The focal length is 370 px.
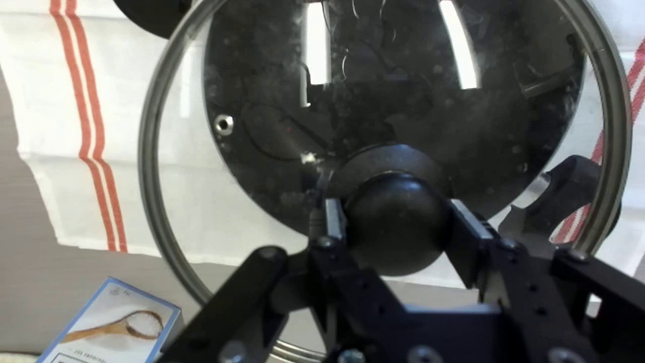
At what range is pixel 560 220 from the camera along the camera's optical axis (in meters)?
0.249

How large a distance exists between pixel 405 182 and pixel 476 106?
3.99 inches

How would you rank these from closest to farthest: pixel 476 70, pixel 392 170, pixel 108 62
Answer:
pixel 392 170 → pixel 476 70 → pixel 108 62

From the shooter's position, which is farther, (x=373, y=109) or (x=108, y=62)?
(x=108, y=62)

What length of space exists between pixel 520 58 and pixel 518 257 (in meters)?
0.140

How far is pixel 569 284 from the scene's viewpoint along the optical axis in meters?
0.115

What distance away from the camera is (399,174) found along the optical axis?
155 mm

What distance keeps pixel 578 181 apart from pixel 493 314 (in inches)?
7.57

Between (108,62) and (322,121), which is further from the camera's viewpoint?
(108,62)

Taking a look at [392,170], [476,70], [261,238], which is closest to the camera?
[392,170]

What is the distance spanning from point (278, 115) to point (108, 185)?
0.911ft

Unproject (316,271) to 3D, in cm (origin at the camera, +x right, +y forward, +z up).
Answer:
(-0.2, 11.7, -2.8)

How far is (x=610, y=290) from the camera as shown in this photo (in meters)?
0.103

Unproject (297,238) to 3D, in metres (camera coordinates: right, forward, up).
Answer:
(-0.030, 0.413, -0.063)

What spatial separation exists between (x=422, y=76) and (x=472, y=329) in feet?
0.526

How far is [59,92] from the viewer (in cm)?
36.4

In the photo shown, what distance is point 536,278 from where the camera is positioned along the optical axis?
0.335 ft

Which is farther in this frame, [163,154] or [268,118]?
[163,154]

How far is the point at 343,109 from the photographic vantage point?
0.225 m

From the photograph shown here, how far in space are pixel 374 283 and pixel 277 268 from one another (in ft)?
0.099

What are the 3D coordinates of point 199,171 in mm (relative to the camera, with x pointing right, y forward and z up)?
(-131, 388, 12)

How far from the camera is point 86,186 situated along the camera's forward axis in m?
0.411

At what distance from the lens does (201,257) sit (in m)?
0.440
